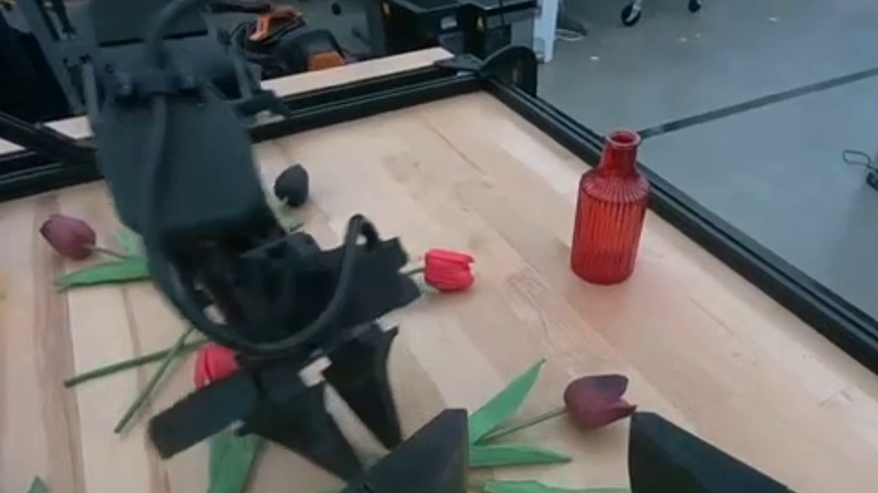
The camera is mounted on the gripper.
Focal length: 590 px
**Give your best guess for how wide the maroon tulip is. [millimetres] Number only.**
43

**What depth would a depth sensor at the camera report for the maroon tulip? [millimetres] Number only.**
397

